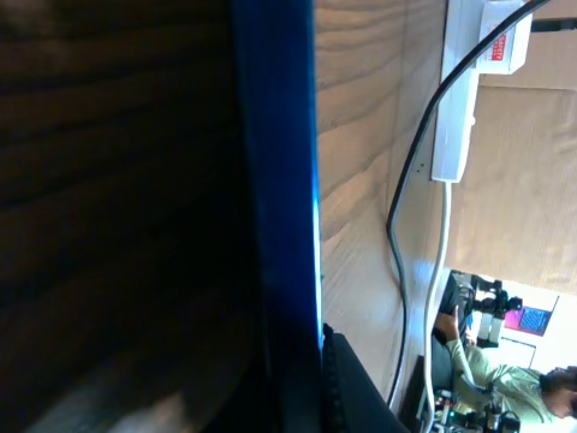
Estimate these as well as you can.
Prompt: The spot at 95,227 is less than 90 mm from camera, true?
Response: yes

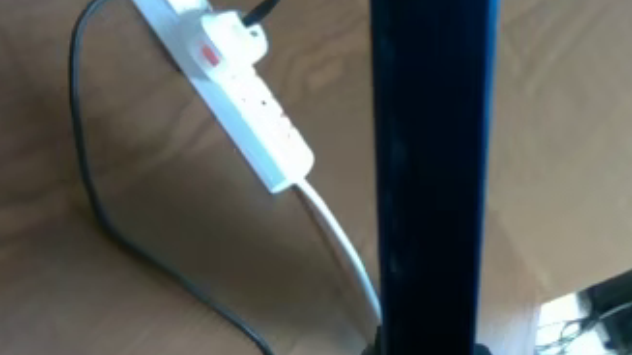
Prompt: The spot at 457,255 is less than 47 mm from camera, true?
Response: no

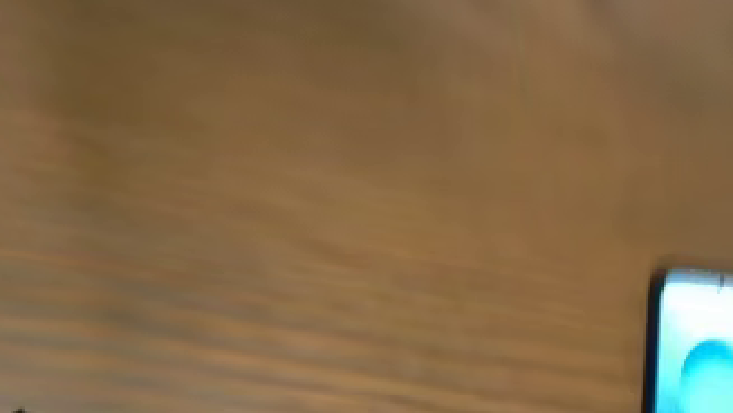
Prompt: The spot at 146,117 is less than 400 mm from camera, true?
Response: yes

